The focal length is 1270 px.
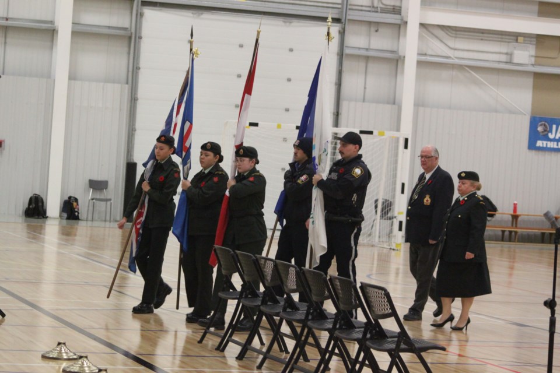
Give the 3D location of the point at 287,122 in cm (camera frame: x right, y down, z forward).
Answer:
(21, -172, 3419)

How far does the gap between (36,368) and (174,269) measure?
34.4 ft

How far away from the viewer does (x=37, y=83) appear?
32297mm

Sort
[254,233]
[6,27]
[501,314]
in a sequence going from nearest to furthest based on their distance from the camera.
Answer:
[254,233] → [501,314] → [6,27]

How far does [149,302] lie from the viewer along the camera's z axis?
12460 mm

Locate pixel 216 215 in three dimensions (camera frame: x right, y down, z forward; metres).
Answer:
(-0.60, 0.27, 11.90)

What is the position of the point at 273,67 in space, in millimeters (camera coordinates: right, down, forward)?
(-180, -3203, 34113)

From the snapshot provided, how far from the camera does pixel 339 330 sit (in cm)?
816

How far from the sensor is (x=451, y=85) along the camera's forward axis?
35.6m

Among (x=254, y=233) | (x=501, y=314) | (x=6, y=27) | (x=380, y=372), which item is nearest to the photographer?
(x=380, y=372)

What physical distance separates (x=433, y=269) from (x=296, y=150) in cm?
235

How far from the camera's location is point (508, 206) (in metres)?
35.9

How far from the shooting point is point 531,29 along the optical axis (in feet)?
115

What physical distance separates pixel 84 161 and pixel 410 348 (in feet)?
85.5

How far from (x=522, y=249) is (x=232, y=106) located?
8520 millimetres

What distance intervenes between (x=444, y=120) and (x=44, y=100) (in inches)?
429

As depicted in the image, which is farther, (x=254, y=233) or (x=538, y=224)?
(x=538, y=224)

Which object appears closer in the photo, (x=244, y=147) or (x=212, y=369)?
(x=212, y=369)

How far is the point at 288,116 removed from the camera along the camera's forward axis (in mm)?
34318

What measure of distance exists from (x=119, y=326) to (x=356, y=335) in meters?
3.69

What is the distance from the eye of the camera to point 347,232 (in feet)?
38.0

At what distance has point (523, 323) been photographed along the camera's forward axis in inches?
563

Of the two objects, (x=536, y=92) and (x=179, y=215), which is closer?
(x=179, y=215)
